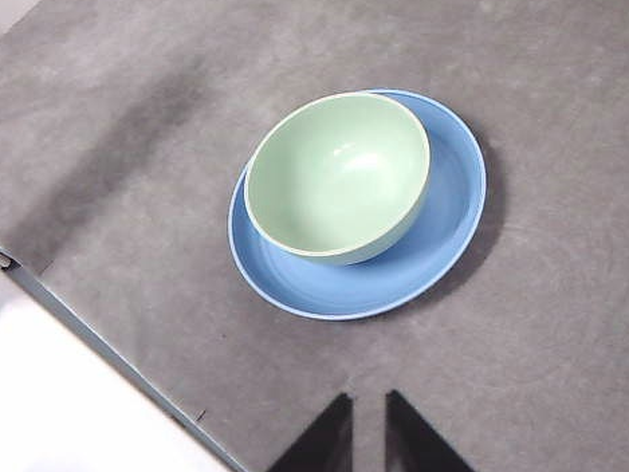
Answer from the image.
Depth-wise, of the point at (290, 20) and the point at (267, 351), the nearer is the point at (267, 351).
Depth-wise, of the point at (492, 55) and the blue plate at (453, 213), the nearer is the blue plate at (453, 213).
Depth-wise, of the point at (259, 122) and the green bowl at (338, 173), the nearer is the green bowl at (338, 173).
